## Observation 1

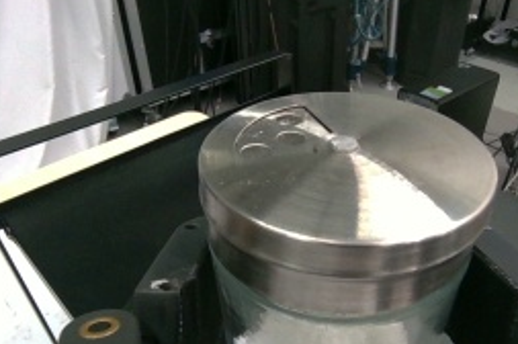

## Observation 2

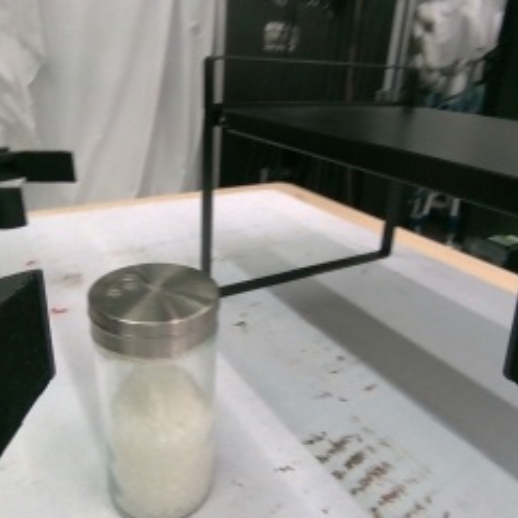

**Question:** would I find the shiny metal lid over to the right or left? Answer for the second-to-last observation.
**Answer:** right

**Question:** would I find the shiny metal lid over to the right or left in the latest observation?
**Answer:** left

